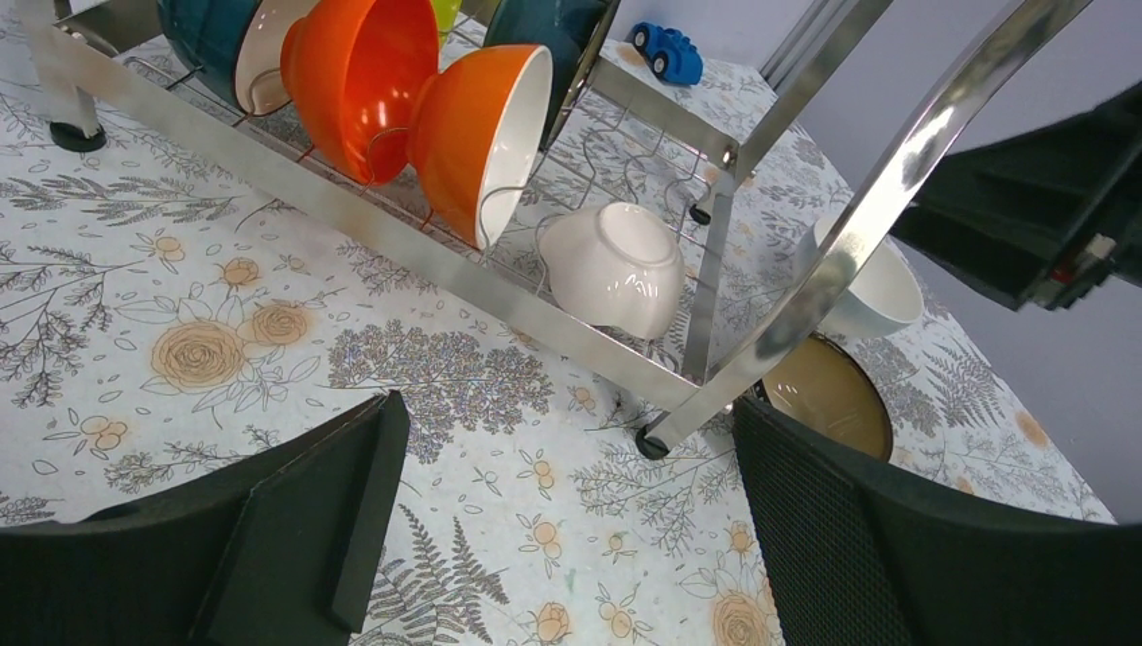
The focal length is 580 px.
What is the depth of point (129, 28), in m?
0.308
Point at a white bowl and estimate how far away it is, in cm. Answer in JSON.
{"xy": [608, 248], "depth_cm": 33.1}
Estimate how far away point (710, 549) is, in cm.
34.9
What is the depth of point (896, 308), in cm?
50.2
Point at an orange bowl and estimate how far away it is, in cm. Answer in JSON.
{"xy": [481, 108], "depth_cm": 28.2}
